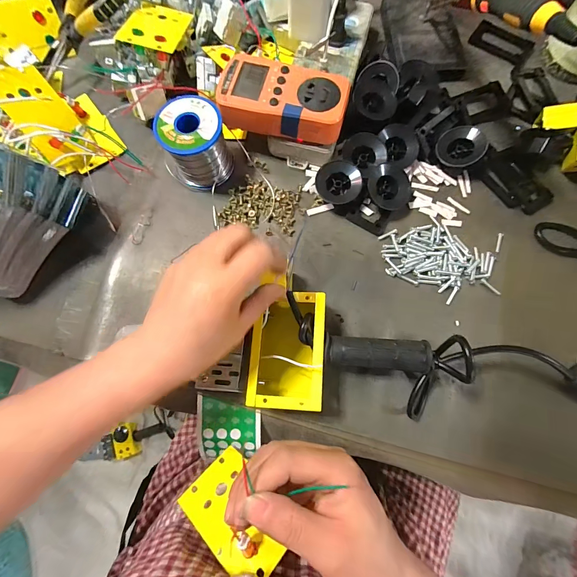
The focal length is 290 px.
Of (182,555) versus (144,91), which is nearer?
(182,555)

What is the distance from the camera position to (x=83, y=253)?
0.317m

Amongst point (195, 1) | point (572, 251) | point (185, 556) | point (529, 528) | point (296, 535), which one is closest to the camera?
point (296, 535)

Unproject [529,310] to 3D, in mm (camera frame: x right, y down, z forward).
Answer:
(250, 23, 305)

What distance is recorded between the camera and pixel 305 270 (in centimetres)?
31.1

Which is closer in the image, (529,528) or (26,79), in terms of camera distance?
(26,79)

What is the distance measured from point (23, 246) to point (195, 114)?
0.686 feet

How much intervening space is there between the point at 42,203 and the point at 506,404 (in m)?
0.469

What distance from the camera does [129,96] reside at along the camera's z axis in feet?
1.073

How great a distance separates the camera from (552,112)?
1.025ft

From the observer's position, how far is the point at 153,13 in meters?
0.339

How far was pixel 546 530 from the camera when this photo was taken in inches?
35.20

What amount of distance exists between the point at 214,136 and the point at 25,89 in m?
0.208

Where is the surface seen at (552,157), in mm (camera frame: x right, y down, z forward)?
(306, -152, 341)

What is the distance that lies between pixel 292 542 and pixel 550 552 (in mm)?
1265

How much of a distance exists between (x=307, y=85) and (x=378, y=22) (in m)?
0.220

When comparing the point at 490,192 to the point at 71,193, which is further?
the point at 490,192

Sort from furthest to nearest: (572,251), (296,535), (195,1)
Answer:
1. (195,1)
2. (572,251)
3. (296,535)

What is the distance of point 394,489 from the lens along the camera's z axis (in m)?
0.373

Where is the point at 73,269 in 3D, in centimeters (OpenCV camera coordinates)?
(-22.8, -2.0, 31.2)

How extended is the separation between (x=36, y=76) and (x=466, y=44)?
51.8 cm

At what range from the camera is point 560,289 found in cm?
30.7

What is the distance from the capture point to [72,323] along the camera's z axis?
296mm
